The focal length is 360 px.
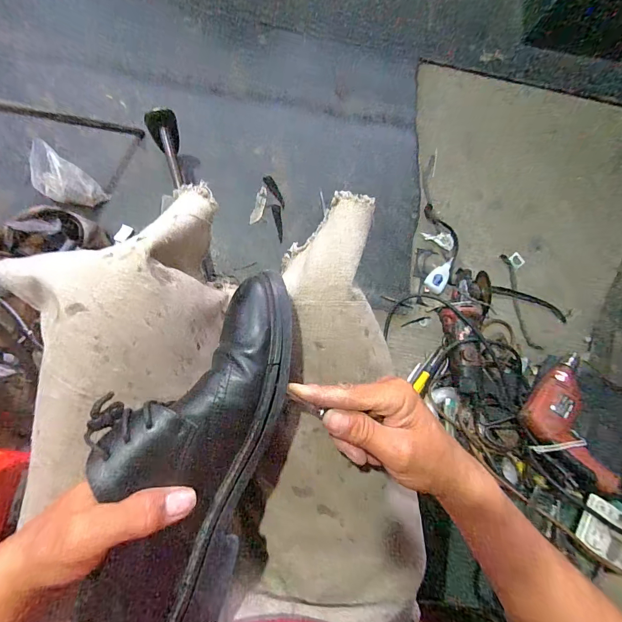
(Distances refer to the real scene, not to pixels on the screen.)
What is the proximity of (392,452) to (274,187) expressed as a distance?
64.2 cm

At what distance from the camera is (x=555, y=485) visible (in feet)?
2.076

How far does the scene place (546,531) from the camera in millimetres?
578

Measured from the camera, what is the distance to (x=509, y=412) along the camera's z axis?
2.381 feet

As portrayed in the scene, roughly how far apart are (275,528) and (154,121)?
0.639 m

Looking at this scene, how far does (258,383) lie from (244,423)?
0.100ft

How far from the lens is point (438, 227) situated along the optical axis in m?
0.834

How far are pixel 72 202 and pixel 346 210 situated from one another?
1.882 ft

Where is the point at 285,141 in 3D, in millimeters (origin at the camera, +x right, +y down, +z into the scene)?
(-57, -373, 791)

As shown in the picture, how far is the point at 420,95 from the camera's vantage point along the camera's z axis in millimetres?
829

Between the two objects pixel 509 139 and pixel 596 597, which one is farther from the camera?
pixel 509 139

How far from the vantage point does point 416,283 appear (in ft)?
2.658

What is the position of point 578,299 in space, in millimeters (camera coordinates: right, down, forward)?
(585, -25, 820)

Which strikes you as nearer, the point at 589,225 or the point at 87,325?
the point at 87,325

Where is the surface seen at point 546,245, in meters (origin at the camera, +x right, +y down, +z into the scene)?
(0.539, -0.150, 0.854)

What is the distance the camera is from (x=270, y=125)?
2.592 feet

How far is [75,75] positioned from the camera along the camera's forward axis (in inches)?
28.74

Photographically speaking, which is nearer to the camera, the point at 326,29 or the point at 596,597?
the point at 596,597

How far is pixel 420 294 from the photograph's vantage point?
0.806 metres

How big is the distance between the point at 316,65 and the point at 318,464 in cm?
85.6

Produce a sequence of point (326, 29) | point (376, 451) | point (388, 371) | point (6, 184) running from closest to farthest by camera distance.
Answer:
point (376, 451) → point (388, 371) → point (6, 184) → point (326, 29)

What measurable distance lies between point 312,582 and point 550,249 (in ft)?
2.799

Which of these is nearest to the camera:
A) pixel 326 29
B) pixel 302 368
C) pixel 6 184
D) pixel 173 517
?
pixel 173 517
